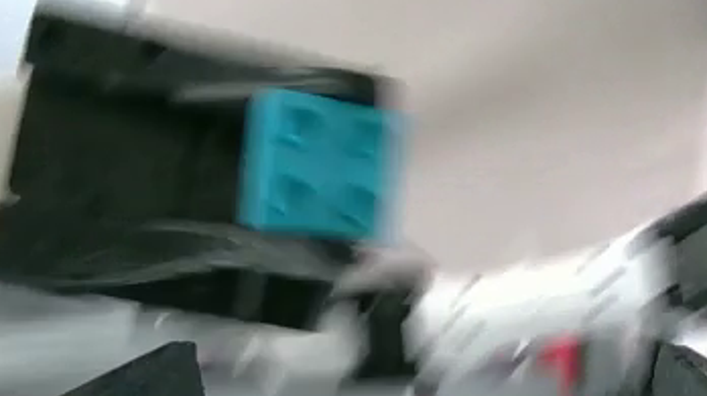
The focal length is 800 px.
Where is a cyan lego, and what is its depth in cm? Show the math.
Position in the image: (319, 165)
Opposite edges: (308, 233), (324, 96)
Apparent size = √((324 − 308)² + (233 − 96)²) = 138 px
Real size ≈ 3.1 cm
Distance = focal length × real size / apparent size = 800 × 3.1 / 138 = 18.0 cm
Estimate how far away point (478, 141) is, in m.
0.806
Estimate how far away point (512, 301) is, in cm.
55.9
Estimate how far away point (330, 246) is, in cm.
18.2
